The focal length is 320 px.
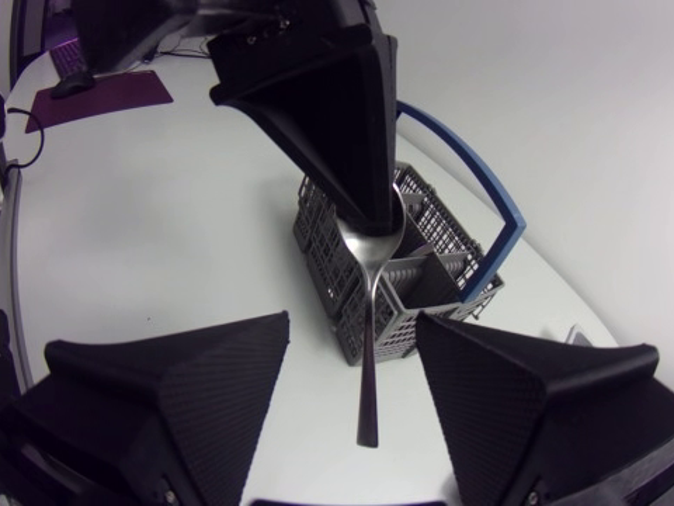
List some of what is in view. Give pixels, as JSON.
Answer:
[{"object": "spoon", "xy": [368, 368]}]

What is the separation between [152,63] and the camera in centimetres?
69.8

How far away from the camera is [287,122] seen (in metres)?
0.118

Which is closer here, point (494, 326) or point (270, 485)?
point (270, 485)

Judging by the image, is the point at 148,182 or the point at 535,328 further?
the point at 535,328

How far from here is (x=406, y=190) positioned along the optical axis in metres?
0.435

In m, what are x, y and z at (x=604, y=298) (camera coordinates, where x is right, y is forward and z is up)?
(0.635, 0.560, -0.121)

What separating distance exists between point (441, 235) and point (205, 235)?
293mm

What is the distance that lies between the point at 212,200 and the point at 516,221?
37.4cm

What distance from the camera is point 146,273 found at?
1.014 feet

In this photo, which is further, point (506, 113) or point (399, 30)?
point (399, 30)

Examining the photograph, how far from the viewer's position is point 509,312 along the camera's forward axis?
1.532 feet

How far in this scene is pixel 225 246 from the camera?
14.75 inches

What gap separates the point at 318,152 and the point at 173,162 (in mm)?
420

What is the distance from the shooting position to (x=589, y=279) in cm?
58.3

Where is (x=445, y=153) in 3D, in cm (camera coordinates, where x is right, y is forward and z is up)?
(28.1, 76.7, 25.6)

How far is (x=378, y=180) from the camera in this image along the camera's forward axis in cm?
12.7

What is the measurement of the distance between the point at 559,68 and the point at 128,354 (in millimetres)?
794
